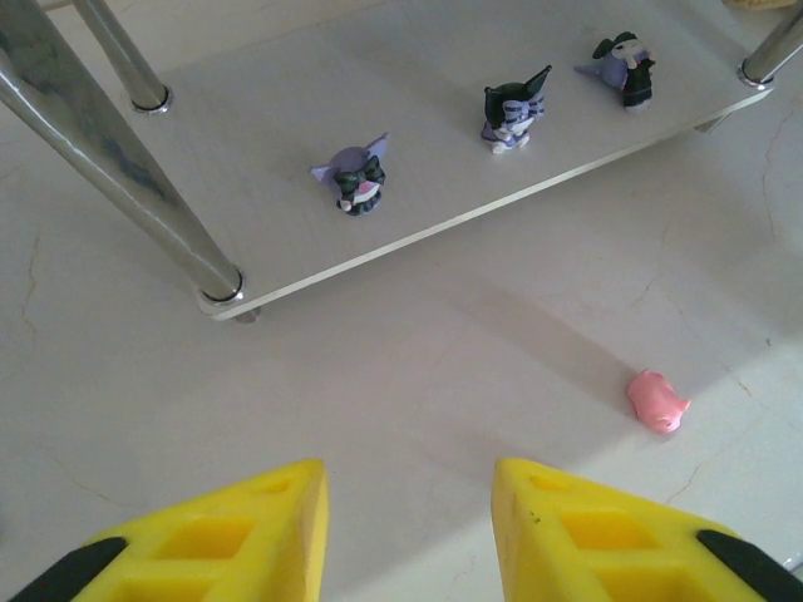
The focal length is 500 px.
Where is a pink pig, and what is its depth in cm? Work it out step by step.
Position in the image: (659, 406)
Endpoints: (640, 420), (671, 386)
Size in pixels = √((671 − 640)² + (420 − 386)²) = 46 px
True size ≈ 3.5 cm
Distance = focal length × true size / size in pixels = 500 × 3.5 / 46 = 38.0 cm
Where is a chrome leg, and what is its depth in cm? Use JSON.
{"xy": [782, 44], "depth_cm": 37.7}
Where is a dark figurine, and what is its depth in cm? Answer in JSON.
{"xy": [353, 174], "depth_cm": 29.9}
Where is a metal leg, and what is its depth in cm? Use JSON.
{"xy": [48, 88], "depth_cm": 14.2}
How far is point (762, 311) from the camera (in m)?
0.420
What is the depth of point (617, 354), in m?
0.401
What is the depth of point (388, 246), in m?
0.346
